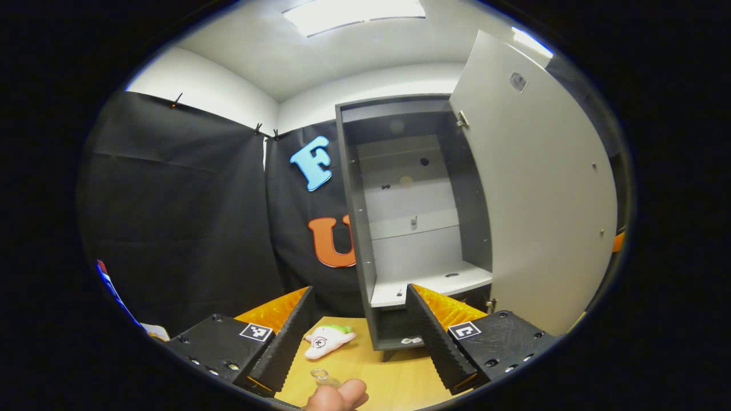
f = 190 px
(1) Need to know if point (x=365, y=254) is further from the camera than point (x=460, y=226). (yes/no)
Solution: no
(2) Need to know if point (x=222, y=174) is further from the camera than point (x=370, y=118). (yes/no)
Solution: yes
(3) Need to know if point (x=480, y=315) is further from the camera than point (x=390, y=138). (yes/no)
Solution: no
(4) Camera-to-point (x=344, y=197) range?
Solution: roughly 922 mm
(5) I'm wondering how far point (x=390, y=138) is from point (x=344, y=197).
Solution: roughly 412 mm
